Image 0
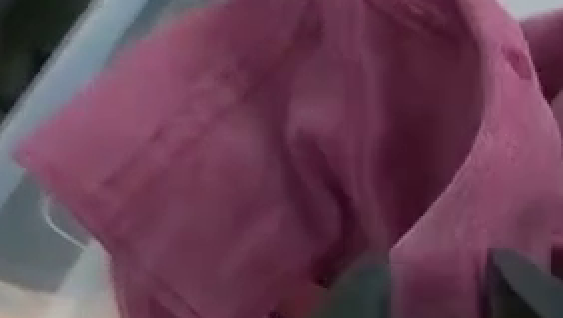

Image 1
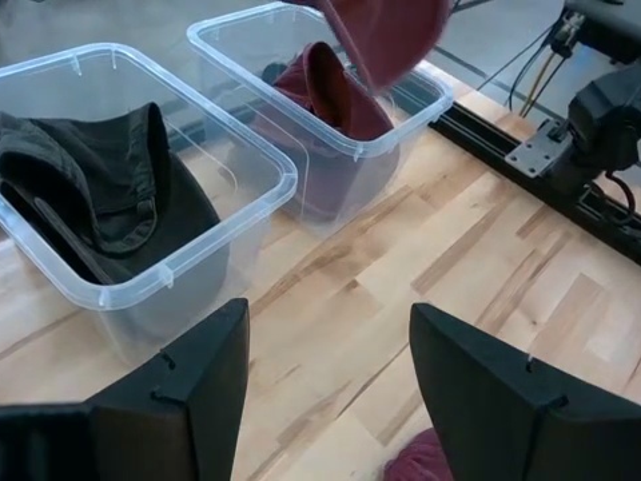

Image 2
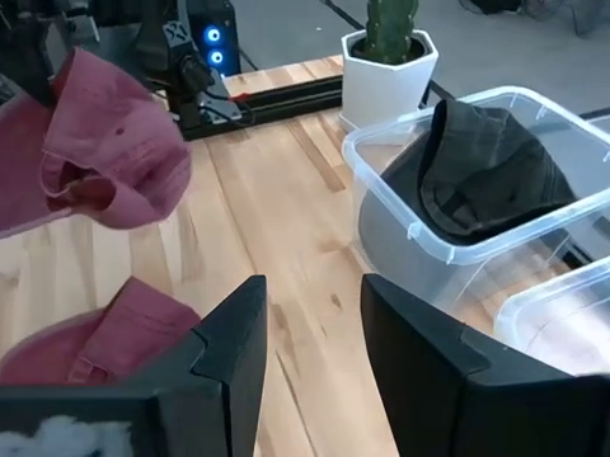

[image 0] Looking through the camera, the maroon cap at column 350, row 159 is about 7.2 inches away.
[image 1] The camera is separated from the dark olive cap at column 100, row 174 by 15.7 inches.
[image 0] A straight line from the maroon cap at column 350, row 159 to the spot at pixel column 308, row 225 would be 1.0 inches long.
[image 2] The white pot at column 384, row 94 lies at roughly 23.3 inches from the camera.
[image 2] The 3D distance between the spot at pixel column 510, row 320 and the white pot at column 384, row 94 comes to 15.5 inches.
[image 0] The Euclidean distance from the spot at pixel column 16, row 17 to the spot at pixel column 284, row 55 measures 9.0 inches.
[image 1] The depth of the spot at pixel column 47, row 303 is 14.9 inches.
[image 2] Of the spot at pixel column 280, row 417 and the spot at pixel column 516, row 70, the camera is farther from the spot at pixel column 516, row 70.
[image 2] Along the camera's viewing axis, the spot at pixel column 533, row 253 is 17.6 inches out.
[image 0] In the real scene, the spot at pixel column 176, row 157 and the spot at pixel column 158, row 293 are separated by 1.6 inches, point to point.
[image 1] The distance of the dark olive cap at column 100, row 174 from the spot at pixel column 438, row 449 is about 15.3 inches.
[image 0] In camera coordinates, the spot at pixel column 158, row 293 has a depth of 7.5 inches.
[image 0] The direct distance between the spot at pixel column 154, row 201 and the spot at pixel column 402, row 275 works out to 3.8 inches.
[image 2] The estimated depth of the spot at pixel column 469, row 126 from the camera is 17.1 inches.
